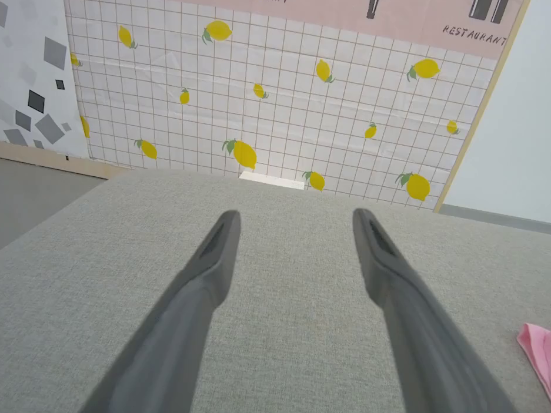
the point at (x=231, y=316) vs the lemon-patterned panel at (x=274, y=103), which is further away Answer: lemon-patterned panel at (x=274, y=103)
the point at (x=47, y=92) vs the point at (x=537, y=339), which is further away Answer: point at (x=47, y=92)
the point at (x=301, y=82) vs the point at (x=85, y=138), which is further away Answer: point at (x=85, y=138)
the point at (x=91, y=83) vs the point at (x=370, y=255), which is further away Answer: point at (x=91, y=83)
How far is the lemon-patterned panel at (x=274, y=103) to the point at (x=370, y=255)? Answer in inches. Leave out the unit. Answer: 32.7
Between the point at (x=537, y=339) and the point at (x=47, y=92), what's the distance? Answer in inches. Leave out the unit. Answer: 50.3
How far is it from the point at (x=85, y=138) over to the point at (x=91, y=83)? Answer in inches. Leave out the unit. Answer: 7.8
Can you measure the point at (x=301, y=82) to the point at (x=231, y=316)? Answer in inches. Leave out the unit. Answer: 29.0
